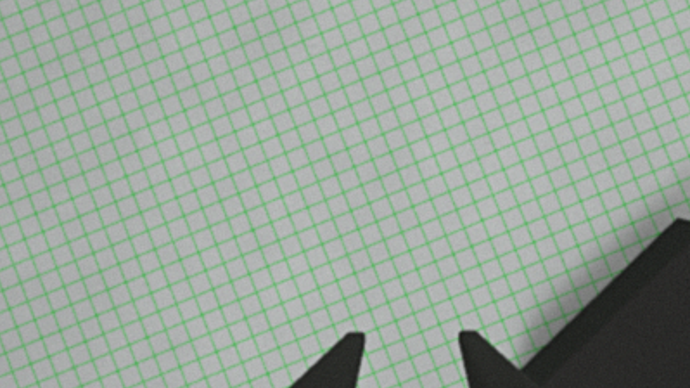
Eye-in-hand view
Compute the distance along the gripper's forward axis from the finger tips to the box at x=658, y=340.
99 millimetres
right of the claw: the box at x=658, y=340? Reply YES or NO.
YES
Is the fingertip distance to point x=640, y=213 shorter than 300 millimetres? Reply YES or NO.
YES
